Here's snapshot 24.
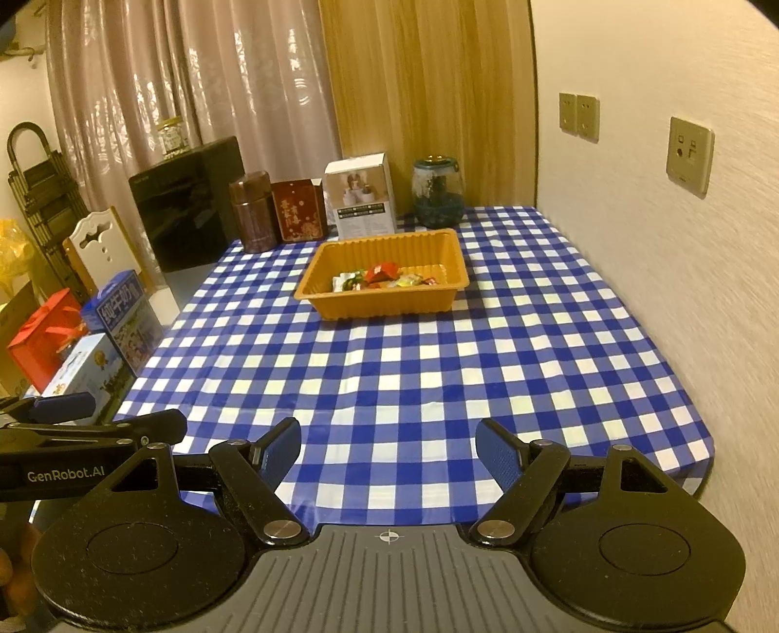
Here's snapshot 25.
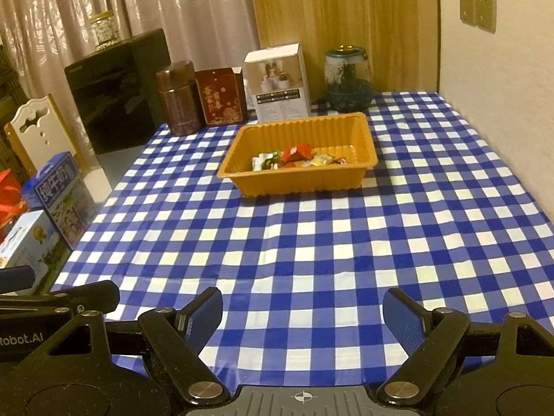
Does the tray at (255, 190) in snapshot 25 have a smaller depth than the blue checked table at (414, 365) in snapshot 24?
No
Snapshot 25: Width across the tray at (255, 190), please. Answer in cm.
27.5
